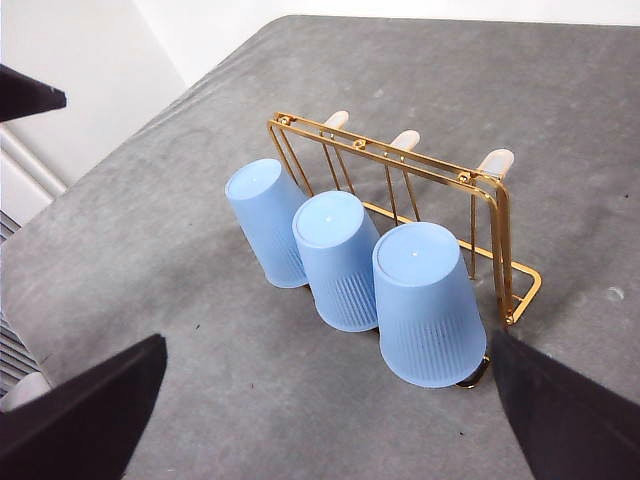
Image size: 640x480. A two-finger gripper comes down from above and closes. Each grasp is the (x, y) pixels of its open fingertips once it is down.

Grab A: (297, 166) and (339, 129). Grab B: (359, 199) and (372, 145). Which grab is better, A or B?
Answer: B

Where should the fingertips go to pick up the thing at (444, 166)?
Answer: [[382, 201], [418, 164]]

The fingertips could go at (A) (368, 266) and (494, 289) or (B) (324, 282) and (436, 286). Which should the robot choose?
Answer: A

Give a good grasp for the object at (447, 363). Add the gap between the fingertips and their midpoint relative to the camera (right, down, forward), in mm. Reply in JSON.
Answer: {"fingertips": [[365, 288], [489, 291]], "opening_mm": 83, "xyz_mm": [65, 35, 306]}

